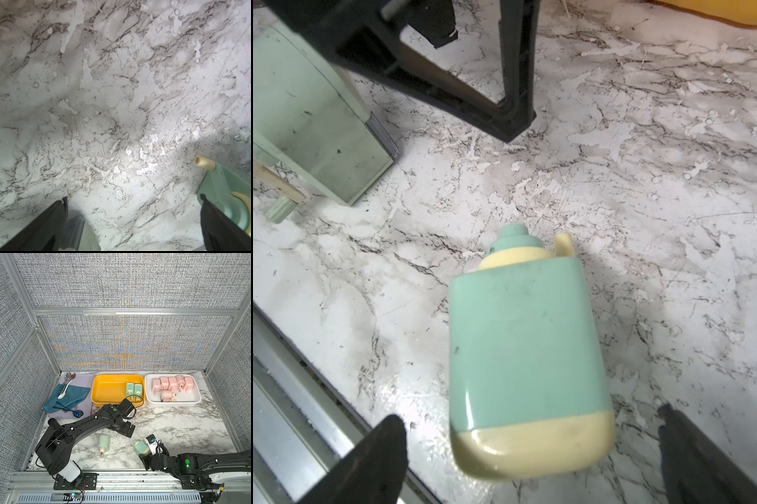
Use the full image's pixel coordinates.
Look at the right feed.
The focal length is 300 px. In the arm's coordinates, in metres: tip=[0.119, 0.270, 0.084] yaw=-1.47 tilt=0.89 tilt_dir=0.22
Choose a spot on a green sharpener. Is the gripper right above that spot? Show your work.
Green sharpener: pixel (525, 355)
Where the gripper would land: (533, 434)
Offset right in the image ~ -0.002 m
Offset up in the image ~ 0.022 m
Image right, in the arm's axes = (cos(yaw), sin(yaw)) = (cos(-1.47), sin(-1.47)) = (0.101, -0.995)
Image up, in the arm's axes = (-sin(yaw), cos(yaw)) = (0.995, 0.101)
Move = offset right * image right + offset up * image up = -0.002 * (0.101, -0.995) + 0.022 * (0.995, 0.101) = (0.022, 0.004) m
Target = tip + move = (0.119, 0.270) + (0.022, 0.004) = (0.141, 0.274) m
Distance to move = sqrt(0.022**2 + 0.004**2) = 0.022 m
Lined up (within 0.02 m)? 0.022 >= 0.02, so no
